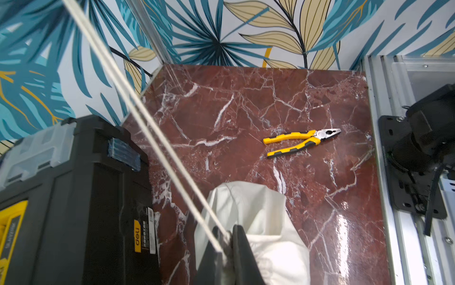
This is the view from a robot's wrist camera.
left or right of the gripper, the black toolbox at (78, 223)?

Left.

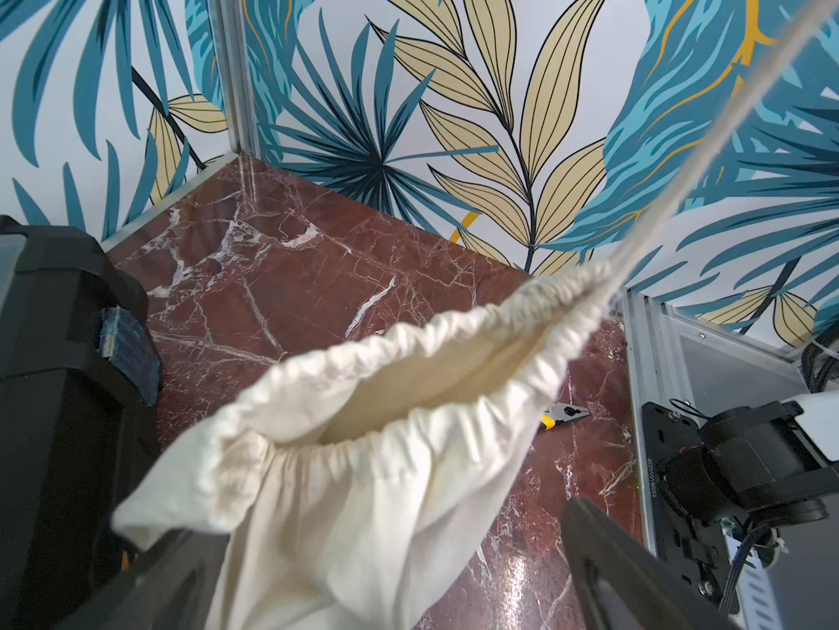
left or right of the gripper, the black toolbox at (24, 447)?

Left.

